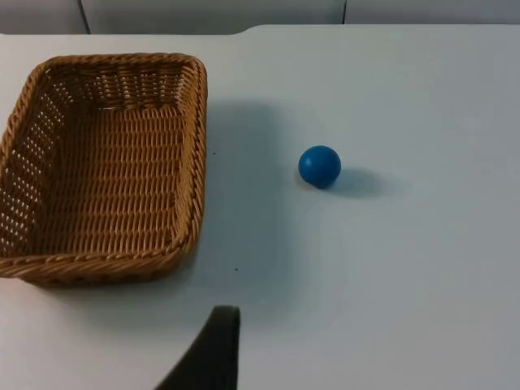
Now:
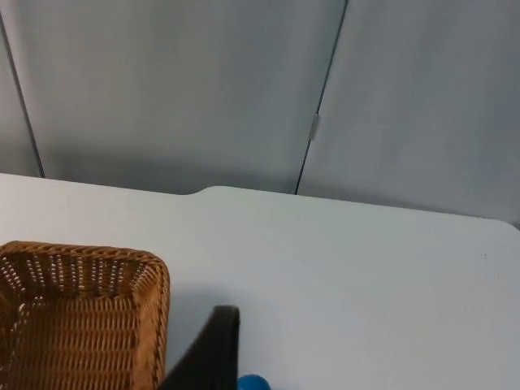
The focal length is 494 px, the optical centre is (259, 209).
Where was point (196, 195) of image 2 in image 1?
[241, 34]
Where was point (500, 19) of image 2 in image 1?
out of view
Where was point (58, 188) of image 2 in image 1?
[107, 41]
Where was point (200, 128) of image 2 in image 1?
out of view
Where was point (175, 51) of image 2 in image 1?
out of view
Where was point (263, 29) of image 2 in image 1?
out of view
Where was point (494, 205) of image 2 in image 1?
out of view
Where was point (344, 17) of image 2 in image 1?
out of view
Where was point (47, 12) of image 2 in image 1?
out of view
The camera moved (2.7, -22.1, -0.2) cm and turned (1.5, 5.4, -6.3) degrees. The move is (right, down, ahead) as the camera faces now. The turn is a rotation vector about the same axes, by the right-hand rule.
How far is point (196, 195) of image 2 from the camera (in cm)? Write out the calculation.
Match in image 1: (241, 34)
Lens distortion: small
Corrected for the turn = (241, 34) rotated by (-1.5, -5.4, 6.3) degrees = (213, 44)
Shift in y = 44 − 195 = -151 px
Pixels from centre = 44 − 209 = -165 px
Depth = (focal length × move down − pixels from centre × move ahead) ÷ shift = (494 × (-22.1) − (-165) × (-0.2)) ÷ (-151) = (-10917.4 − 33) ÷ (-151) = -10950.4 ÷ (-151) = 72.5 cm
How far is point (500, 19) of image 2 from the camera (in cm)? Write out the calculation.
Match in image 1: out of view, so can't triangulate
Depth ≈ 54.7 cm
